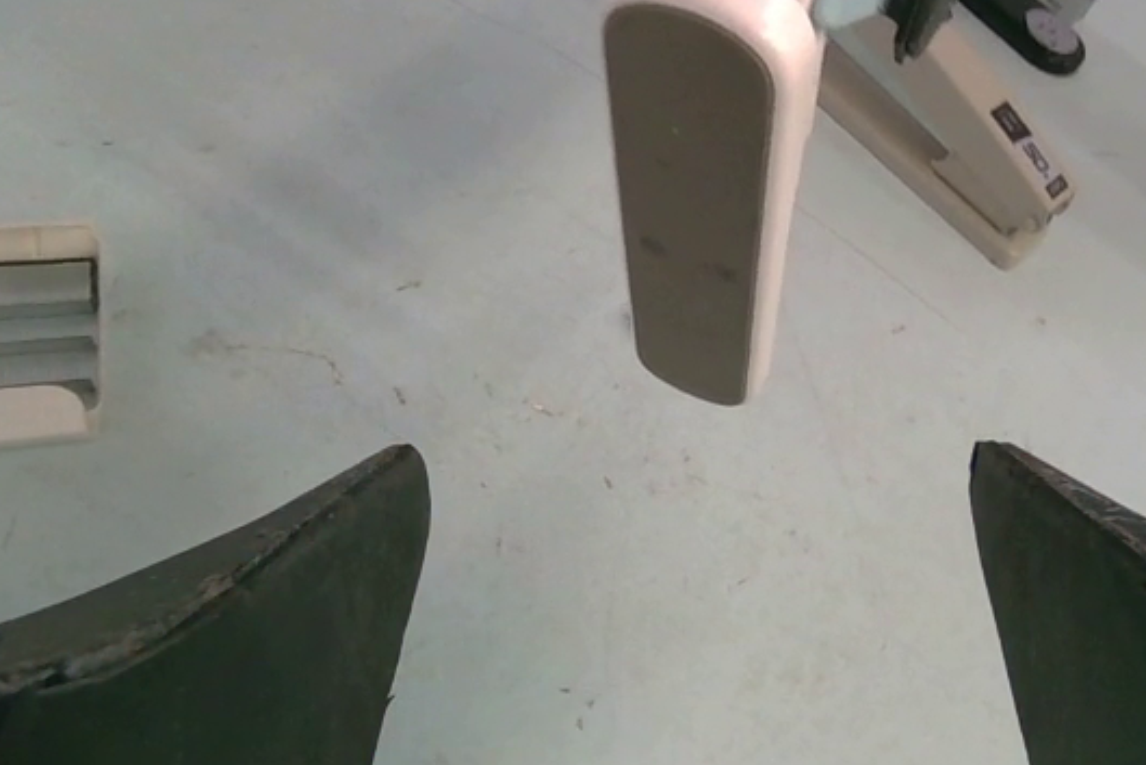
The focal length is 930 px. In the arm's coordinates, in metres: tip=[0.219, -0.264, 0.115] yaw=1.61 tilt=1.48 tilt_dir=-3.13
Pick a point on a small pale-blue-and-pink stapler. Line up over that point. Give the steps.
Small pale-blue-and-pink stapler: pixel (707, 176)
Where the gripper would land: (581, 654)
Offset right in the image: about -0.009 m (measured parallel to the ground, though from here the point appears right of the landing spot)
Offset up in the image: about 0.027 m
Image right, in the arm's axes = (cos(yaw), sin(yaw)) = (cos(1.61), sin(1.61)) = (-0.039, 0.999)
Image up, in the arm's axes = (-sin(yaw), cos(yaw)) = (-0.999, -0.039)
Move = offset right * image right + offset up * image up = -0.009 * (-0.039, 0.999) + 0.027 * (-0.999, -0.039) = (-0.027, -0.010) m
Target = tip + move = (0.219, -0.264) + (-0.027, -0.010) = (0.192, -0.274) m
Length of the move = sqrt((-0.027)^2 + (-0.010)^2) = 0.029 m
Already lined up (within 0.02 m)? 0.029 >= 0.02, so no
